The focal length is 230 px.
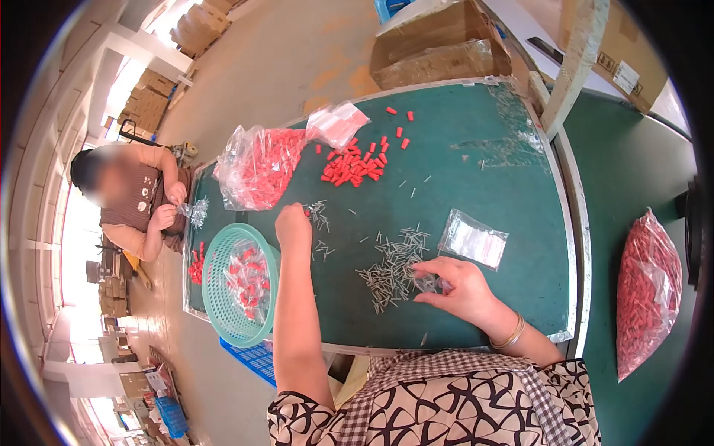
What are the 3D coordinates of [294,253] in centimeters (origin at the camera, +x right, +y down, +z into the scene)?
(-10.7, 3.5, 38.7)

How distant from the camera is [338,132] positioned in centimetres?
47.5

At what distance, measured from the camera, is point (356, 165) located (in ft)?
1.532

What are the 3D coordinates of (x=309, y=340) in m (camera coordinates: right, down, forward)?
(-0.076, 0.172, 0.334)

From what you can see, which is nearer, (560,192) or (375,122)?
(560,192)

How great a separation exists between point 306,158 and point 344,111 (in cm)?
14.9

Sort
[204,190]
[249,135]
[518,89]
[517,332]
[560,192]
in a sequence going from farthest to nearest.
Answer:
[204,190], [249,135], [518,89], [560,192], [517,332]

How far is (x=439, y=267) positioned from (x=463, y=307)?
6.6 centimetres

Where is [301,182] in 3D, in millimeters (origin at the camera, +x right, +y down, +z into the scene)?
(-131, -122, 530)

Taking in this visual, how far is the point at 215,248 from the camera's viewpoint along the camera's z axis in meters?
0.492

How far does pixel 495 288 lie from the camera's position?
34.1cm

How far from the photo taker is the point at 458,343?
34.4 cm

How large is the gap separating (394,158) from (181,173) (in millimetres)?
967

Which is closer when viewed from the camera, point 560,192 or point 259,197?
point 560,192

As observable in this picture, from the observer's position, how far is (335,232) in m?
0.470

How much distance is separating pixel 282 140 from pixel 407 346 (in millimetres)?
552

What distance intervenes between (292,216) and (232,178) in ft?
0.880

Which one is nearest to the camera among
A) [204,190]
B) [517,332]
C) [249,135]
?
[517,332]

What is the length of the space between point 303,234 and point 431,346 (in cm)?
31.2

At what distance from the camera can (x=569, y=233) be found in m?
0.286

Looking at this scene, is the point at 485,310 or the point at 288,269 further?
the point at 288,269

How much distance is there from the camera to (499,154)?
0.364 m

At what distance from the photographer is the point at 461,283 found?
266 millimetres
